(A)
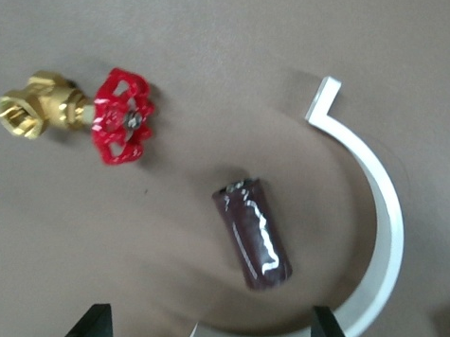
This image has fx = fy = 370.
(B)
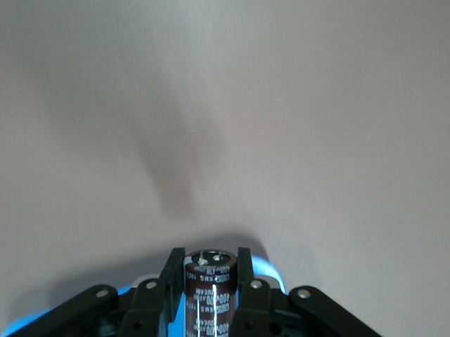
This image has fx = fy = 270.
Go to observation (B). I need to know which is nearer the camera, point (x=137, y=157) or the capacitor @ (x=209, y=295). capacitor @ (x=209, y=295)
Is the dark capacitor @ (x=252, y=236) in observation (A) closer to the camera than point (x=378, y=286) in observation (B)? Yes.
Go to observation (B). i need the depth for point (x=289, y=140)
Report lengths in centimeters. 25.7
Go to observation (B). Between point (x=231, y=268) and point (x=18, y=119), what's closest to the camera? point (x=231, y=268)
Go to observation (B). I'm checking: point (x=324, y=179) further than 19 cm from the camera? Yes.
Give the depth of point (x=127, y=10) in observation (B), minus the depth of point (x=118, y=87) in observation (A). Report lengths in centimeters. 3.9
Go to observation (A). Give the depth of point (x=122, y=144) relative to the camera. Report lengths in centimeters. 19.0
